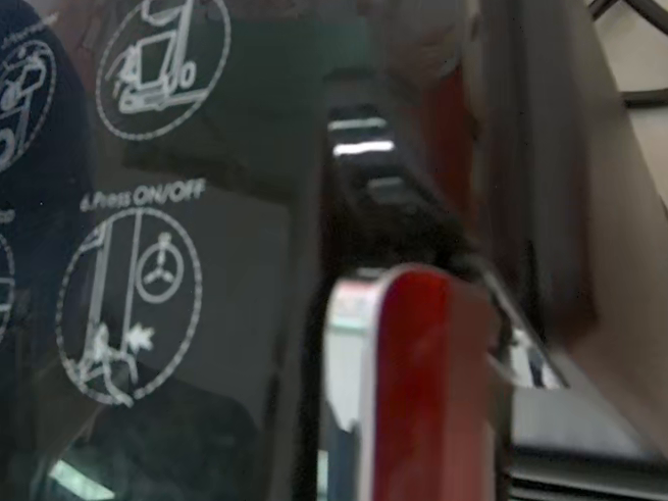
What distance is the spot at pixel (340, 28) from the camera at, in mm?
82 mm

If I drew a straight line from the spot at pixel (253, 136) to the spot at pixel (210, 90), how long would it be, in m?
0.011 m

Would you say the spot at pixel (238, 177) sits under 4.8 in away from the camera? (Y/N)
Y

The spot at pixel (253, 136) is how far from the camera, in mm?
81 mm

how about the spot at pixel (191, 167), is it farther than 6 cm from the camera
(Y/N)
Y

